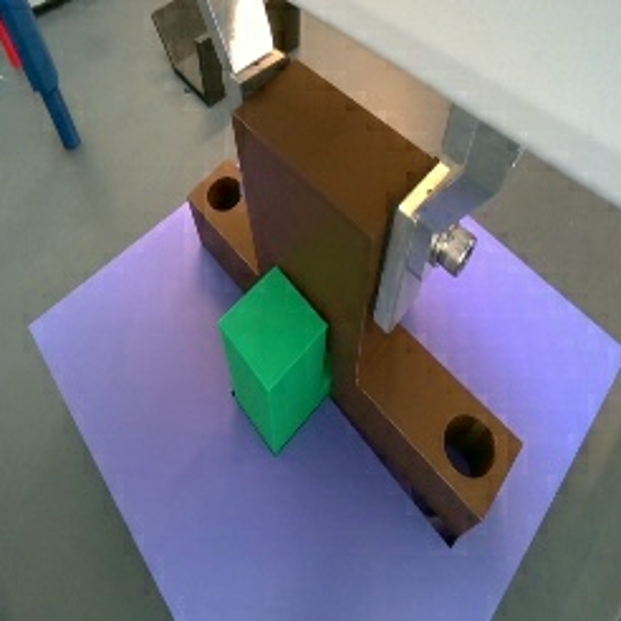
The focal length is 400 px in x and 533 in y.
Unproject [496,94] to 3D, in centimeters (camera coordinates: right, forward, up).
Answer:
(2.9, 6.3, 2.6)

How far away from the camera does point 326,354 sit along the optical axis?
0.596ft

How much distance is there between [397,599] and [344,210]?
122mm

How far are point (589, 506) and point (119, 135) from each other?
41.4 centimetres

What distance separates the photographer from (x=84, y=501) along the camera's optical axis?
0.729 feet

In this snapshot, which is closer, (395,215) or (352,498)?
(395,215)

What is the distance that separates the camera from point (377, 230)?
11.7 cm

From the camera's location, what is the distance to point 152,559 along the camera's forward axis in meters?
0.16

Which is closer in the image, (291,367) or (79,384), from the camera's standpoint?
(291,367)

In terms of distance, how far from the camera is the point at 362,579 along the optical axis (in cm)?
16.5

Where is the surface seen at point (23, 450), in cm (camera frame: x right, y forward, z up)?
(-17.5, 23.3, -6.4)

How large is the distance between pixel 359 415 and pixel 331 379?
18mm

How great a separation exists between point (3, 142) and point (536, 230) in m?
0.46

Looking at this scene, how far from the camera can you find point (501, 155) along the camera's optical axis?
0.302ft

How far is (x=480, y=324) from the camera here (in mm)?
220

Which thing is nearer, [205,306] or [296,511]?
[296,511]

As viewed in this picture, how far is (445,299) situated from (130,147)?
0.941 feet

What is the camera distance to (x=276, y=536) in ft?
0.56

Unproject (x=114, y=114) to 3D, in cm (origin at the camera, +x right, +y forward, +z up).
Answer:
(-18.5, 36.7, 13.9)

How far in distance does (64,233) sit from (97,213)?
0.089 feet

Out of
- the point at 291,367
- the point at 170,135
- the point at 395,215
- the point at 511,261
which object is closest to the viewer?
the point at 395,215

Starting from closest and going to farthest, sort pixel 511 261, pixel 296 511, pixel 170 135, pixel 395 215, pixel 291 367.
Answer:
pixel 395 215, pixel 291 367, pixel 296 511, pixel 511 261, pixel 170 135

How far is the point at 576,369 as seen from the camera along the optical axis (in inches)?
8.26
